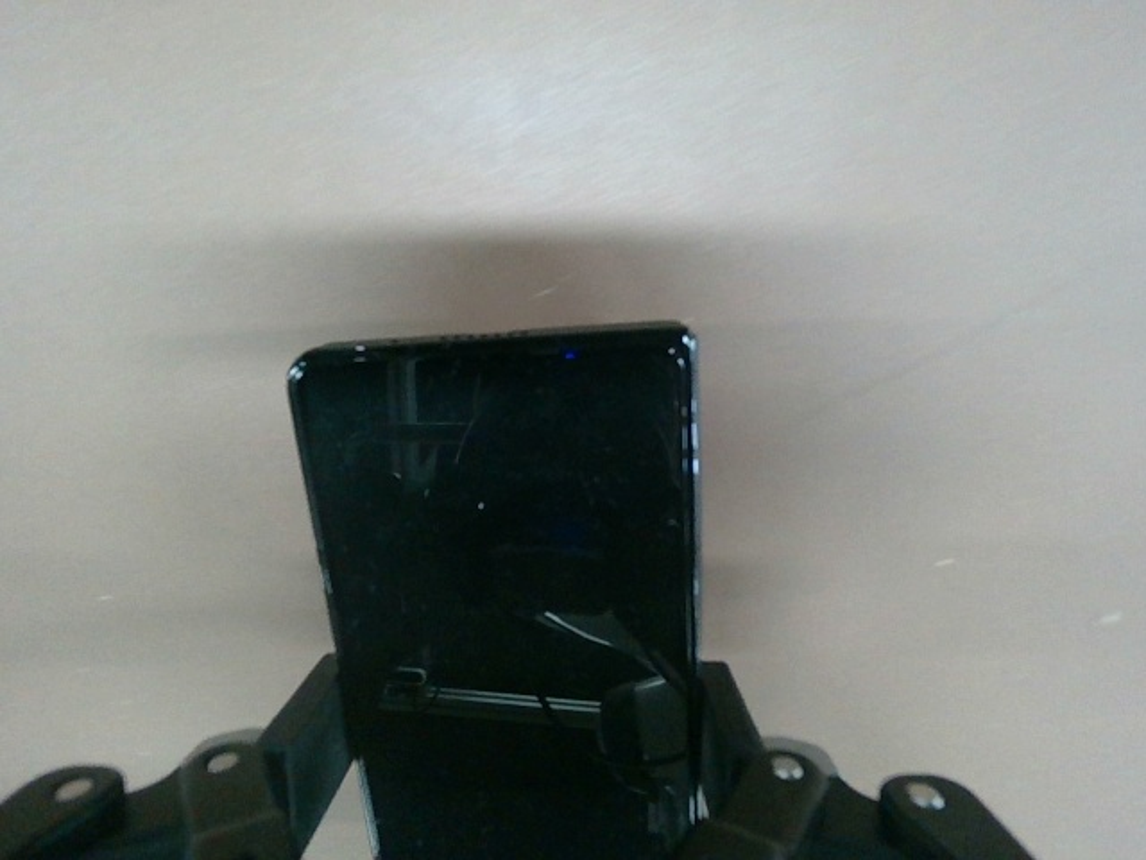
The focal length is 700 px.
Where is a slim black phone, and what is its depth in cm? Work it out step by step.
Location: (504, 479)
Endpoints: (330, 609), (697, 588)
Size in pixels = sqrt((697 - 330)^2 + (609 - 588)^2) = 368 px
Physical size: about 6.9 cm
Distance = focal length * physical size / size in pixels = 700 * 6.9 / 368 = 13.1 cm
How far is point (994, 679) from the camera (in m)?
0.207
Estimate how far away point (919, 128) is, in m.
0.161
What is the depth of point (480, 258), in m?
0.170
